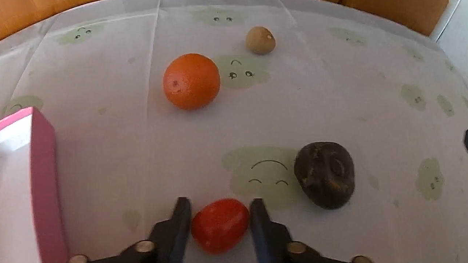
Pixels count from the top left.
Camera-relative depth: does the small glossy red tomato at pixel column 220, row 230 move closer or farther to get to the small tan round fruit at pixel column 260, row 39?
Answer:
Farther
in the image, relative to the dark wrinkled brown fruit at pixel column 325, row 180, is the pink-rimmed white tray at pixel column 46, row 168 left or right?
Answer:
Left
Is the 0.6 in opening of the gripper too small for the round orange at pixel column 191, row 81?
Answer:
Yes
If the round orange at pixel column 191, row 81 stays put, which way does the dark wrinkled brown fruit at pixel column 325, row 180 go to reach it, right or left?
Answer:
Left
